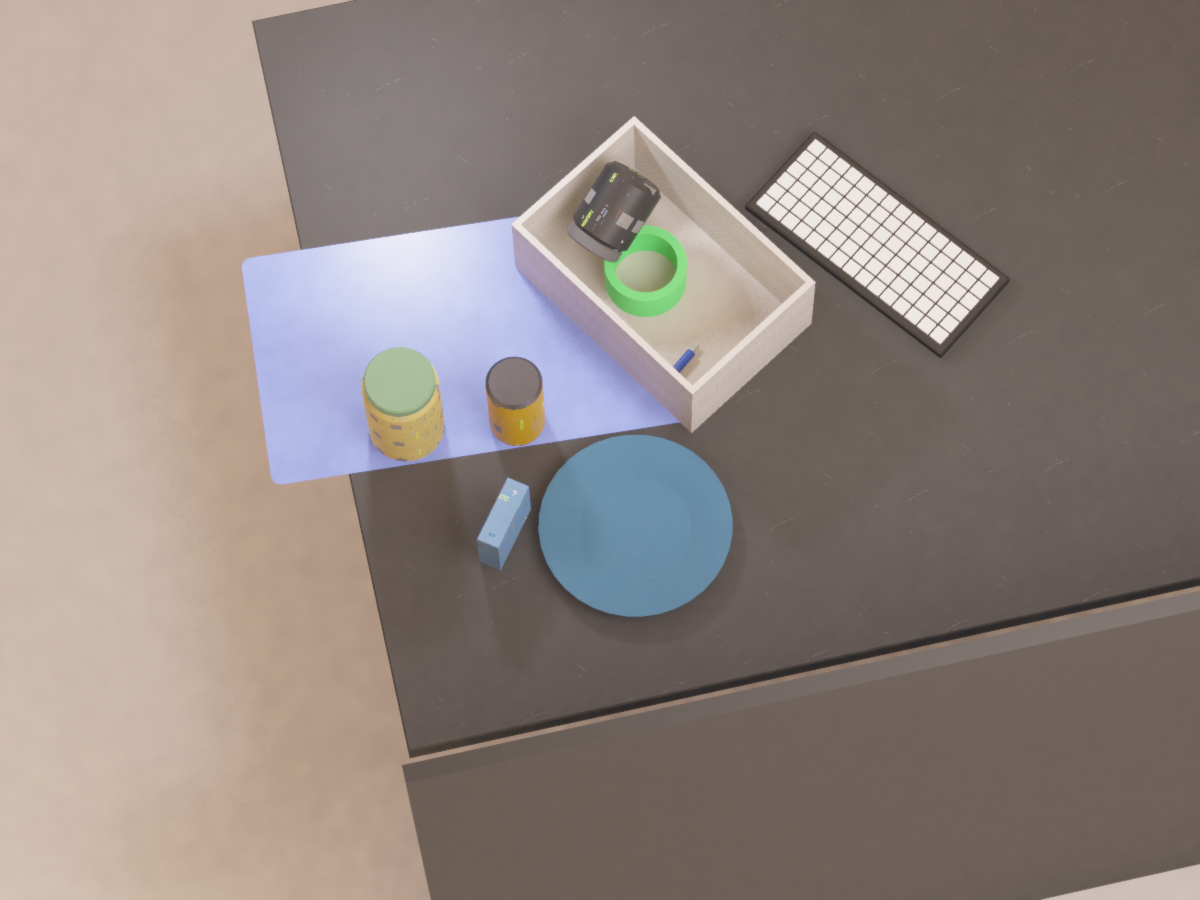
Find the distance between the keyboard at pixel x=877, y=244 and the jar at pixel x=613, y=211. 1.1ft
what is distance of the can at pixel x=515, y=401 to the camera 14.2ft
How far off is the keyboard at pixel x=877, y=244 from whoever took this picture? 14.8ft
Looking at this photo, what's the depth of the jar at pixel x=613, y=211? 14.4ft
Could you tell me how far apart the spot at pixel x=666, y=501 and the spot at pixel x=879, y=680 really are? 1.7ft
